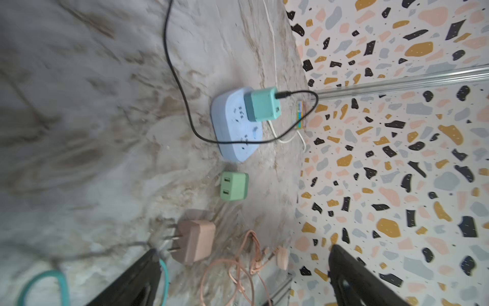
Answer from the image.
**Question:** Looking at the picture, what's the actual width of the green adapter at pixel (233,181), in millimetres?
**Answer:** 46

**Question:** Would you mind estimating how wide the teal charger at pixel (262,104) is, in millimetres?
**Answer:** 50

